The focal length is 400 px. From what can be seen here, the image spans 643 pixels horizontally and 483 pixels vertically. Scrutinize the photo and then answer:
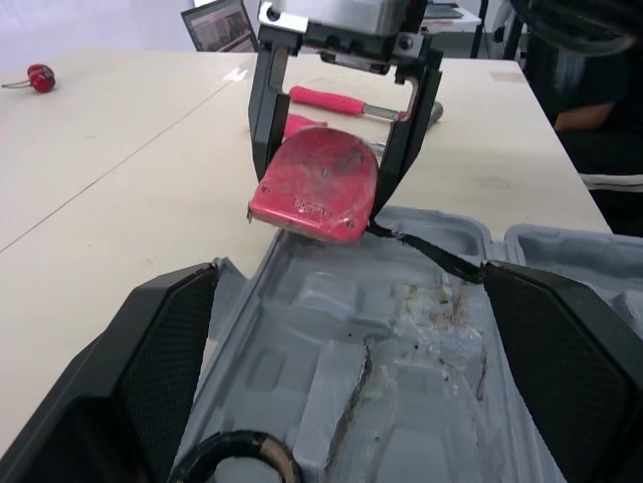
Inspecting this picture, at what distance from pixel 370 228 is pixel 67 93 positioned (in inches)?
21.50

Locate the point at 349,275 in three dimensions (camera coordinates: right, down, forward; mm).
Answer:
(17, 18, 218)

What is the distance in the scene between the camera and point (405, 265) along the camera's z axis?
22.3 centimetres

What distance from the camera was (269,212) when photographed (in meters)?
0.19

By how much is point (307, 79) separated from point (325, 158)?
0.40m

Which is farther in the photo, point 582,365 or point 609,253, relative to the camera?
point 609,253

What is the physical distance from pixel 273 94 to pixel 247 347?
12.1 centimetres

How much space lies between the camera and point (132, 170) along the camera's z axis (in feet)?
1.17

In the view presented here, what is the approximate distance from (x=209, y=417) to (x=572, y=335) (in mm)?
132

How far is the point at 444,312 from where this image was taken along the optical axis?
19.3 cm

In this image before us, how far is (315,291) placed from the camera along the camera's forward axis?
200 mm

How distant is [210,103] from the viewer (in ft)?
1.63

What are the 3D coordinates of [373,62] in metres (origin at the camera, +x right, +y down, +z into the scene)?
(0.026, -0.086, 0.188)

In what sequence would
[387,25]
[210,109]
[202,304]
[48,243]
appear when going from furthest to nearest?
[210,109] → [48,243] → [387,25] → [202,304]

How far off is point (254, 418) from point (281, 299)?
64mm

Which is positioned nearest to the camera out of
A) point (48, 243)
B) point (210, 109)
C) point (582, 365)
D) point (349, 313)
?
point (582, 365)

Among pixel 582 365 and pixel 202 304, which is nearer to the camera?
pixel 582 365

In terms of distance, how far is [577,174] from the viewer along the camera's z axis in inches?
12.82

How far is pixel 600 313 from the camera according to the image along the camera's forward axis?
6.7 centimetres

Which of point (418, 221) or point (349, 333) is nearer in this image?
point (349, 333)

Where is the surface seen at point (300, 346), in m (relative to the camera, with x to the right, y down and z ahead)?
(-0.008, 0.048, 0.180)

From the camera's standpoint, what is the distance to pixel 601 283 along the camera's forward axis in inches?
8.23

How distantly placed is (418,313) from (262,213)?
9.1 cm
